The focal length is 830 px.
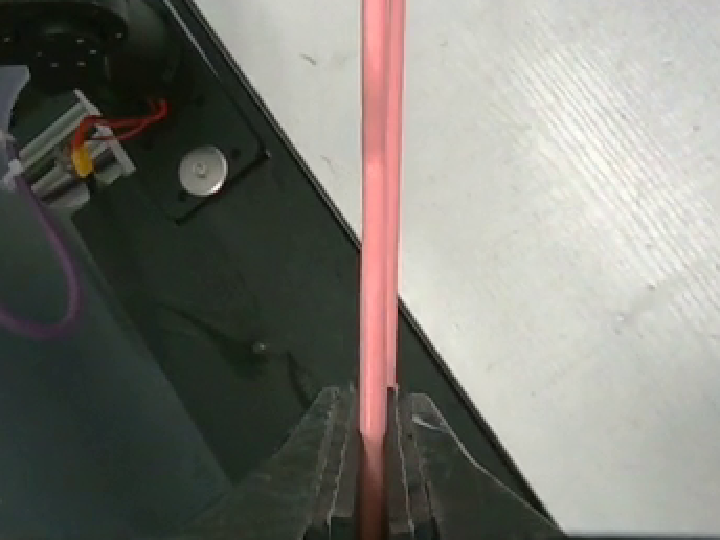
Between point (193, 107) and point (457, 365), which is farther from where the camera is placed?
point (193, 107)

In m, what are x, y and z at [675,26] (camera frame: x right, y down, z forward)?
(0.161, -0.125, 0.420)

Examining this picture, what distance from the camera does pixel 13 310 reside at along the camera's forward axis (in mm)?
506

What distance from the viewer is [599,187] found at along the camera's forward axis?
0.421m

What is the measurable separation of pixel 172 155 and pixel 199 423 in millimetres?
155

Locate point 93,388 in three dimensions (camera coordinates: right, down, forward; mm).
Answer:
(-156, 70, 484)

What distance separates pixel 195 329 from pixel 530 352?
188 mm

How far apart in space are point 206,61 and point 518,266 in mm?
217

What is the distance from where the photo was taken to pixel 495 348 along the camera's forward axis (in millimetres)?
425

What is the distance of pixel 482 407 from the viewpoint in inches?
16.65

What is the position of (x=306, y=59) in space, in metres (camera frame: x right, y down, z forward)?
(-0.030, -0.120, 0.474)

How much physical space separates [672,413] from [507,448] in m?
0.083

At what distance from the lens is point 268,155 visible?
47.1 centimetres

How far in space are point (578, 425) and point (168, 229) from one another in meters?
0.254

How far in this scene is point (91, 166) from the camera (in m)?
0.490

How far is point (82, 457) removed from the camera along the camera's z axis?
0.481m

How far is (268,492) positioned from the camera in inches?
3.63

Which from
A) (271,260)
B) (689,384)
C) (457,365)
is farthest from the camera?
(271,260)

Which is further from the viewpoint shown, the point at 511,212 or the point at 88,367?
the point at 88,367

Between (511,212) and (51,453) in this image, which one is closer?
(511,212)

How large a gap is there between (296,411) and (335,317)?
56 mm

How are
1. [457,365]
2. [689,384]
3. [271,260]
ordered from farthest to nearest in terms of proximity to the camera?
1. [271,260]
2. [457,365]
3. [689,384]

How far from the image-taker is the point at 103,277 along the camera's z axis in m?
0.492
